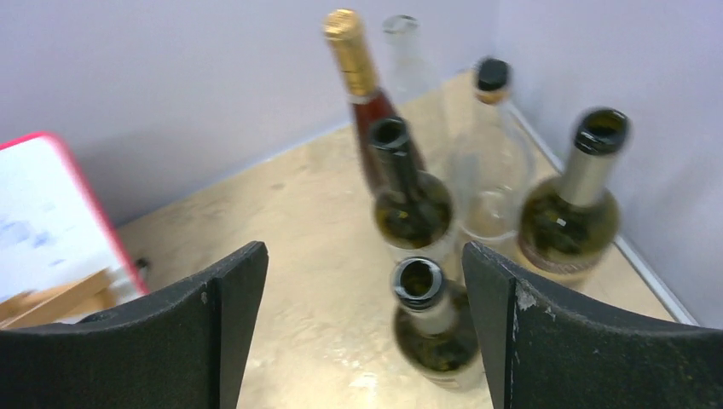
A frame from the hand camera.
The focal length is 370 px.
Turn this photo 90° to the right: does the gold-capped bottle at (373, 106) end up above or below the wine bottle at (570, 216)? Above.
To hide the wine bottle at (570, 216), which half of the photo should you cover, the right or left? Right.
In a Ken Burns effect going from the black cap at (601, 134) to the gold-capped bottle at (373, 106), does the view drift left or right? Left.
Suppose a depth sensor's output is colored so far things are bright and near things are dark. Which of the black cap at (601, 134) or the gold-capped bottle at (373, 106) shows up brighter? The gold-capped bottle.
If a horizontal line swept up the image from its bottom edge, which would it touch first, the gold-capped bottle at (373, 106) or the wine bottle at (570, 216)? The wine bottle.
